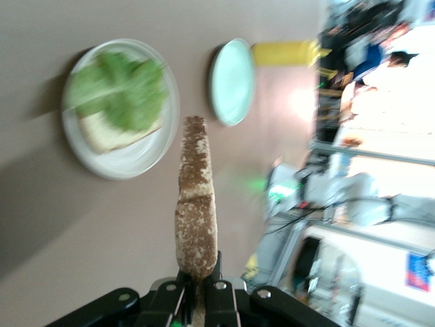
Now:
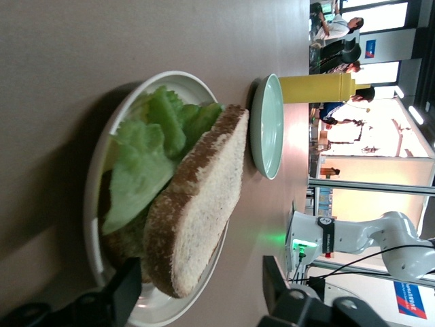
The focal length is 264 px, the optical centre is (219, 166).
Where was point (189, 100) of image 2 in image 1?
[136, 58]
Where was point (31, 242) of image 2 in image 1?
[41, 117]
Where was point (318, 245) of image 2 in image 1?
[293, 193]
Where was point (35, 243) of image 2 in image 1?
[43, 117]
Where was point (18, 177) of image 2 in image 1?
[35, 87]
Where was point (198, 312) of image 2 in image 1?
[149, 196]
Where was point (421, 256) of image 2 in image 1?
[374, 208]
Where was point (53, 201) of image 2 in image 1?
[51, 101]
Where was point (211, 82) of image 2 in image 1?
[164, 47]
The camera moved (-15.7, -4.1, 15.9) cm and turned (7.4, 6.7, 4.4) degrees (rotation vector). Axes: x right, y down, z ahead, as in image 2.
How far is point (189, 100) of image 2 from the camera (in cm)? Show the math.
Match in image 1: (136, 58)
Lens distortion: small
With the camera's turn undone = (136, 58) rotated by (-7.4, -6.7, -4.4) degrees = (98, 100)
Disparity in x = 98 - 189 = -91 px
Pixels from centre = 98 - 219 = -121 px
Depth = (focal length * move right - pixels from centre * move ahead) / disparity = (264 * (-15.7) - (-121) * 15.9) / (-91) = (-4144.8 - (-1923.9)) / (-91) = -2220.9 / (-91) = 24.4 cm
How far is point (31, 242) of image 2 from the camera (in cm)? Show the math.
Match in image 1: (41, 117)
Lens distortion: small
With the camera's turn undone = (41, 117) rotated by (-7.4, -6.7, -4.4) degrees = (-7, 165)
Disparity in y = 165 - 242 = -77 px
Pixels from centre = 165 - 166 = -1 px
Depth = (focal length * move down - pixels from centre * move ahead) / disparity = (264 * (-4.1) - (-1) * 15.9) / (-77) = (-1082.4 - (-15.9)) / (-77) = -1066.5 / (-77) = 13.9 cm
